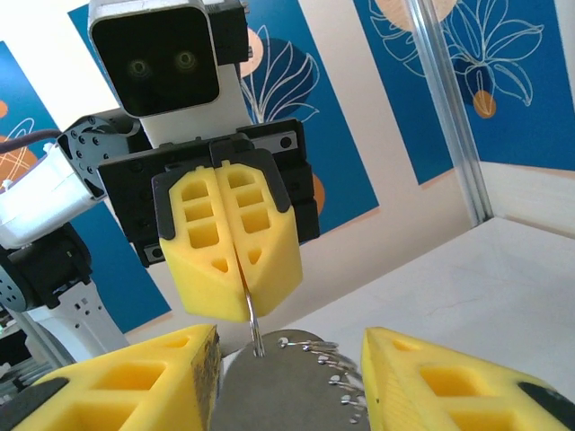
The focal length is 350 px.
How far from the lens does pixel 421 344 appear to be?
79 mm

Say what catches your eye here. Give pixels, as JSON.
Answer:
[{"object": "wire", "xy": [252, 314]}]

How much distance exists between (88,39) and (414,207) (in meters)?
0.77

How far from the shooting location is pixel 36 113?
0.67 m

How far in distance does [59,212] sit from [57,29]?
0.51 metres

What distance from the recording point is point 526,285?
0.58m

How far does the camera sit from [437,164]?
32.85 inches

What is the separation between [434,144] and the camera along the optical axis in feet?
2.70

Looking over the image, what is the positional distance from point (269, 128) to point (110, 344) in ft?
1.31

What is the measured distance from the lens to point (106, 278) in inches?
29.77

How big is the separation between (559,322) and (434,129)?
476 millimetres

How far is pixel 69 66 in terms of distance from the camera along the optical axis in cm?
66.0

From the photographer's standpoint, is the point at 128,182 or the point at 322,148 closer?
the point at 128,182

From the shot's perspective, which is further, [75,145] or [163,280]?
[163,280]

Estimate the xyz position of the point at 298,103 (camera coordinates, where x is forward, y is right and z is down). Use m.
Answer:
(0.749, 0.028, -0.237)

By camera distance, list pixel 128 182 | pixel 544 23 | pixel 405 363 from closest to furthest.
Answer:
pixel 405 363, pixel 128 182, pixel 544 23

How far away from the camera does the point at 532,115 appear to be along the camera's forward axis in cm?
62.1

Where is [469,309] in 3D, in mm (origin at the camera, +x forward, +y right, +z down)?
(592, 310, 159)
